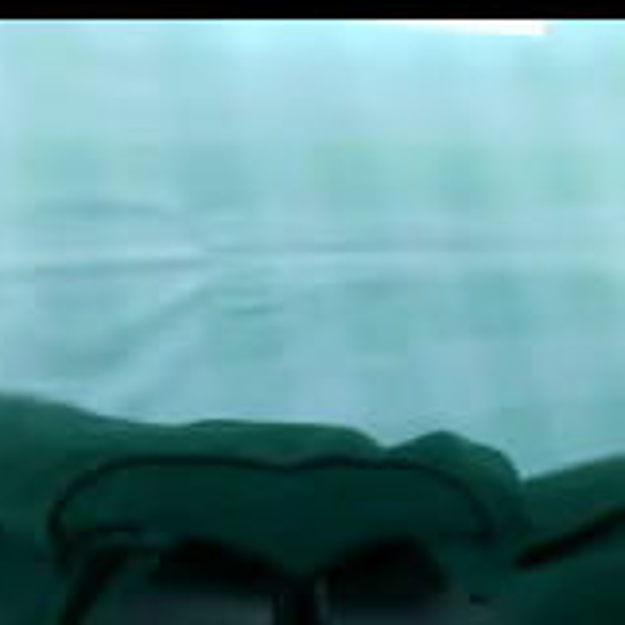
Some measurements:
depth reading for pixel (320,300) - 49.3 centimetres
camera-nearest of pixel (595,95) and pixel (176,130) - pixel (176,130)
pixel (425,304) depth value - 51.9 centimetres
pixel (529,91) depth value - 60.2 centimetres
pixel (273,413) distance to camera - 46.2 centimetres
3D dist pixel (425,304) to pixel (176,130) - 16.3 centimetres
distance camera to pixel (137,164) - 47.4 centimetres
